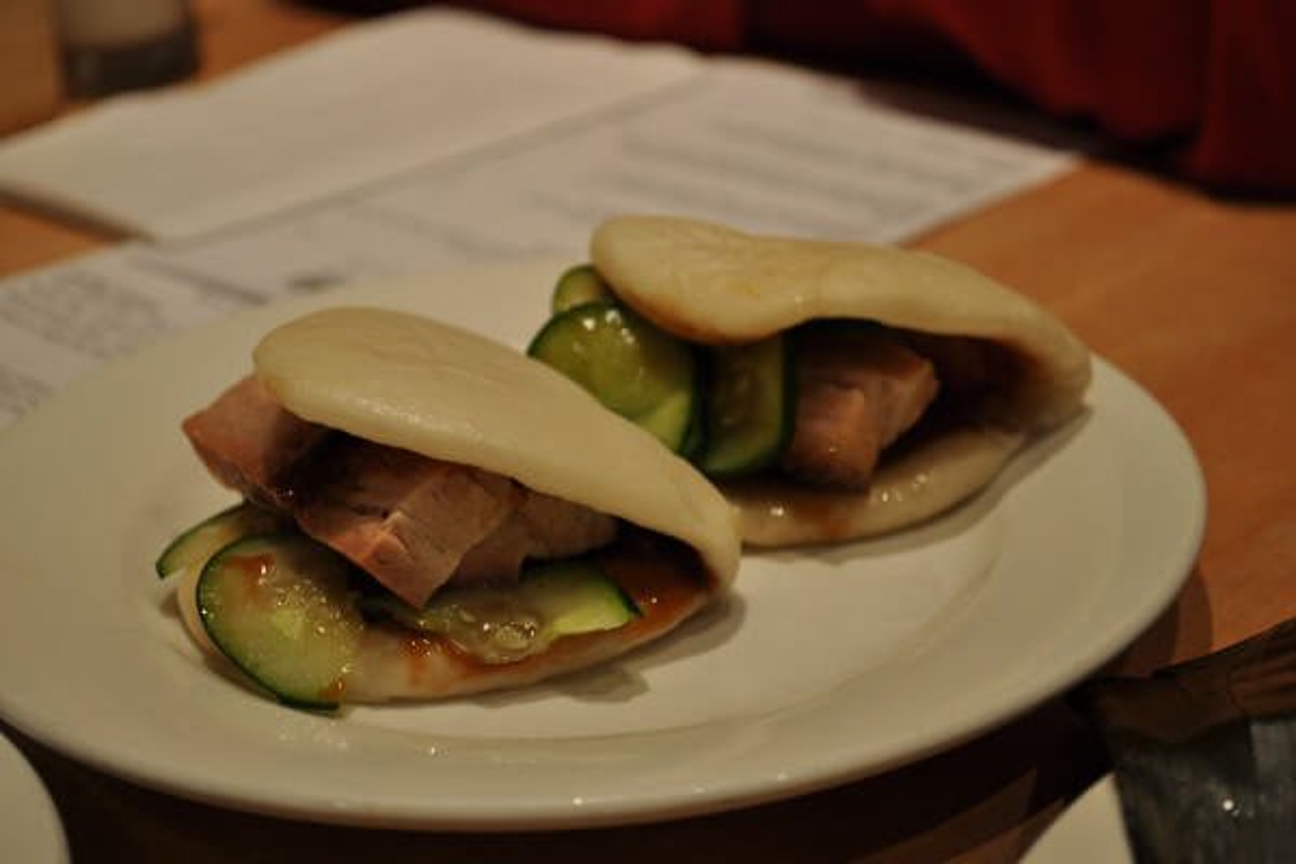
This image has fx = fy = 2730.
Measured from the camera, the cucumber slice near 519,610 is 18 in away.
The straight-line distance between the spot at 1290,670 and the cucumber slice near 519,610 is 5 in.
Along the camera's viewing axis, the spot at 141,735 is 16 in out.
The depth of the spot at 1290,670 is 17 in.
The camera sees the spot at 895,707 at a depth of 17 in.
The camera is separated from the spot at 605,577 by 18 in.
